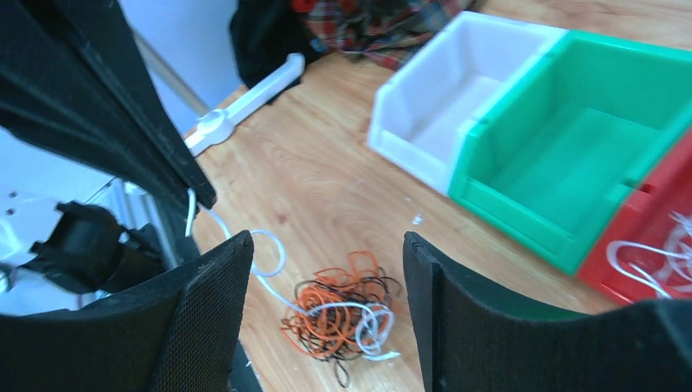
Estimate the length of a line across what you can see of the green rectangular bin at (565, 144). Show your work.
Actual size ~ 18.4 cm
Opposite edges: (501, 229), (645, 44)
Size in the image = sqrt((645 - 501)**2 + (229 - 44)**2) = 234 px
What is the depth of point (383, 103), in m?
0.38
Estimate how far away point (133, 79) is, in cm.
11.3
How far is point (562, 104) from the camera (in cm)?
35.8
